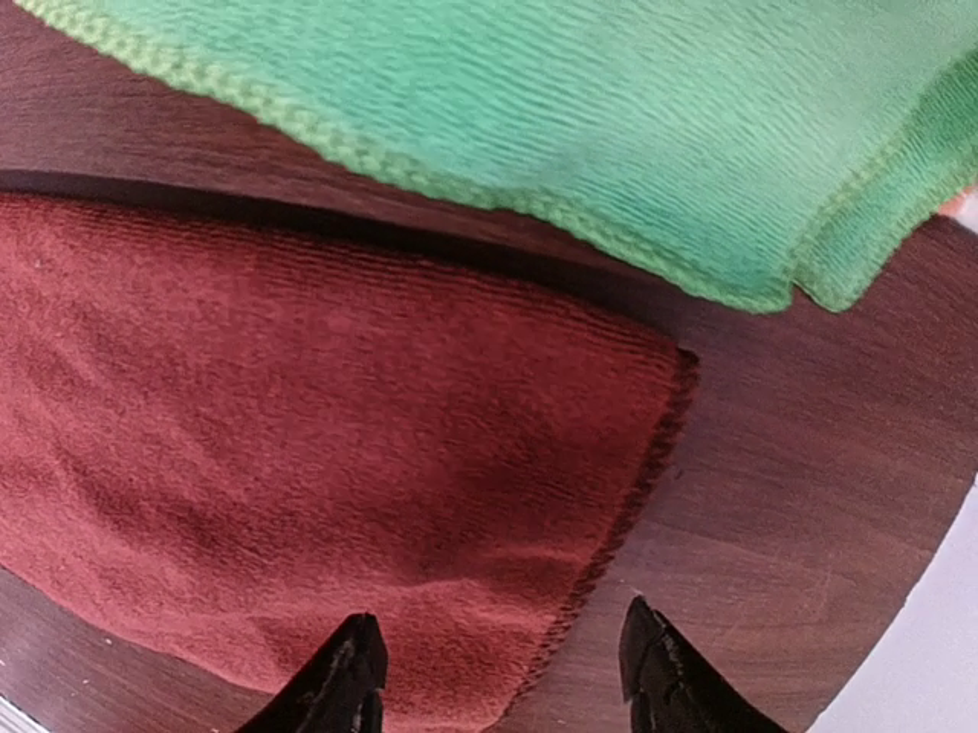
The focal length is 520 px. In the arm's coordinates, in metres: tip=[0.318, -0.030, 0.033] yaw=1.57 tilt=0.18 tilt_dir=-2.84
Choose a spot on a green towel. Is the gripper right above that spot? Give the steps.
Green towel: pixel (749, 148)
Where the gripper would land: (508, 588)
Error right in the picture ≈ 0.037 m
Error up in the picture ≈ 0.089 m
Picture right, in the arm's axes = (cos(yaw), sin(yaw)) = (cos(1.57), sin(1.57)) = (0.001, 1.000)
Picture up, in the arm's axes = (-sin(yaw), cos(yaw)) = (-1.000, 0.001)
Move = error right * picture right + error up * picture up = 0.037 * (0.001, 1.000) + 0.089 * (-1.000, 0.001) = (-0.089, 0.037) m
Goal = tip + move = (0.318, -0.030) + (-0.089, 0.037) = (0.229, 0.007) m
Distance to move = sqrt((-0.089)^2 + 0.037^2) = 0.096 m
Lined up (within 0.02 m)? 0.096 >= 0.02, so no
